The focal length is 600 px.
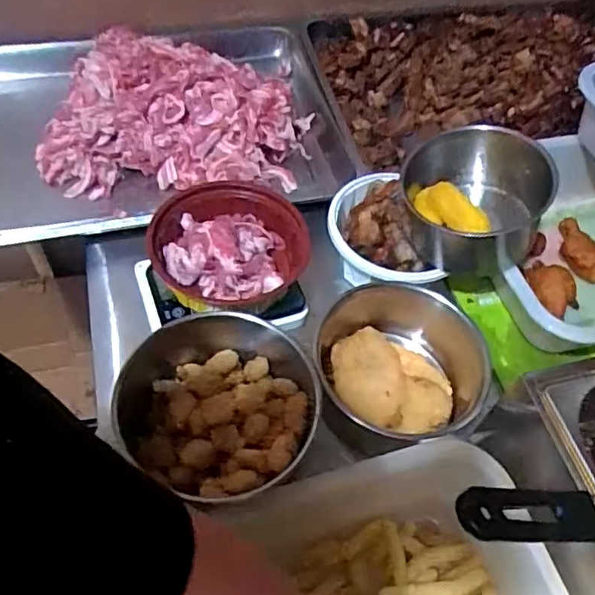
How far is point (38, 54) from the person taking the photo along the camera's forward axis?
2.866ft

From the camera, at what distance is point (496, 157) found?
672mm

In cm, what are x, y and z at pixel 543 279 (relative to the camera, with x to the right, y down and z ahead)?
(30.0, -2.2, 72.9)

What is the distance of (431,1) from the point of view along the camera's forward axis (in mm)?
911

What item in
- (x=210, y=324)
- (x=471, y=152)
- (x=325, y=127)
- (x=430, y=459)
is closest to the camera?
(x=430, y=459)

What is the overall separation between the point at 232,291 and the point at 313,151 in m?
0.31

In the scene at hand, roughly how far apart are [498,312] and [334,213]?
8.96 inches

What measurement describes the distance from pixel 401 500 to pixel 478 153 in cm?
38.7

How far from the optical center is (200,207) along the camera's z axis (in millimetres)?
702

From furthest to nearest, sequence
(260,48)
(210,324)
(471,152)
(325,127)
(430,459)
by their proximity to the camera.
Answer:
(260,48) > (325,127) > (471,152) > (210,324) > (430,459)

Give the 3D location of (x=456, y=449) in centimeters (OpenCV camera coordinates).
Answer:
(14.3, 13.6, 53.7)

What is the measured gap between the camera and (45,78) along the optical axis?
0.87m

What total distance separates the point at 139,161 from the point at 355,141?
0.30 metres

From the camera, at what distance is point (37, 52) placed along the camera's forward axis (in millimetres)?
870

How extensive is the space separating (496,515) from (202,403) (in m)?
0.28

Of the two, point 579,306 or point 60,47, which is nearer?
point 579,306

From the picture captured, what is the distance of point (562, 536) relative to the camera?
0.40m

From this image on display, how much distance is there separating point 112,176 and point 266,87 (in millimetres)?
239

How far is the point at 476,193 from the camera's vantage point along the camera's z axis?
0.72m

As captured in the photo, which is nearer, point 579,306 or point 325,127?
point 579,306

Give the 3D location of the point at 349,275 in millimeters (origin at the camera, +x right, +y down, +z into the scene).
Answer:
(65, -28, 748)

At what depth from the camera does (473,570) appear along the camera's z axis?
0.53 meters

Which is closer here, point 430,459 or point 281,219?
point 430,459
